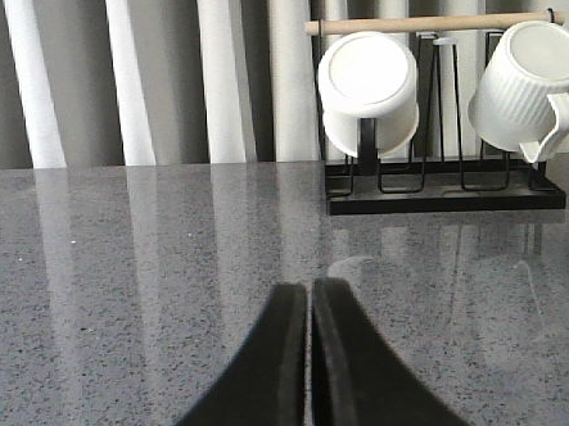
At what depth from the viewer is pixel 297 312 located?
3.97 inches

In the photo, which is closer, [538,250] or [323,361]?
[323,361]

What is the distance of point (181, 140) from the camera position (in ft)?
2.637

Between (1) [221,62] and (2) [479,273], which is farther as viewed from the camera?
(1) [221,62]

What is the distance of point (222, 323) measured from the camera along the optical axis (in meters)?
0.418

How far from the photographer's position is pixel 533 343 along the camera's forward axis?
37.1cm

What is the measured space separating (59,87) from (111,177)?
0.428 feet

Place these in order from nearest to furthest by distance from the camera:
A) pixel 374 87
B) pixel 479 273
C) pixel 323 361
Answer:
pixel 323 361 < pixel 479 273 < pixel 374 87

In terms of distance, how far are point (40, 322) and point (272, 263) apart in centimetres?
16.7

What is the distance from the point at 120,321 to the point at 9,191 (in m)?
0.370

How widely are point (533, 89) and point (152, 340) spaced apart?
1.158 ft

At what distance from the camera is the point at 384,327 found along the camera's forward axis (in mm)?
400

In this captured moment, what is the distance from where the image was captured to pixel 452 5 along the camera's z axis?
696 mm

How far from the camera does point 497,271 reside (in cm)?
46.1

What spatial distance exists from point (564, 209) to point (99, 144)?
22.26 inches

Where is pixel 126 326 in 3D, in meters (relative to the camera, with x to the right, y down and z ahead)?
(-0.102, 0.073, 0.424)

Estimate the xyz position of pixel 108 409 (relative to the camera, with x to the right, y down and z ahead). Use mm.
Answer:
(-91, 102, 345)

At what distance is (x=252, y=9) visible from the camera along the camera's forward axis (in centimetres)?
75.1

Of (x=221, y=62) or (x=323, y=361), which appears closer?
(x=323, y=361)

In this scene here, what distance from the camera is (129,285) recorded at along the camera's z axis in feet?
1.578

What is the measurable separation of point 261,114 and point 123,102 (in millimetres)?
167

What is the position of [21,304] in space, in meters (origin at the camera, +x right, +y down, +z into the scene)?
(-0.185, 0.064, 0.467)

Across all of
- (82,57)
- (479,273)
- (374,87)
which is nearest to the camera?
(479,273)
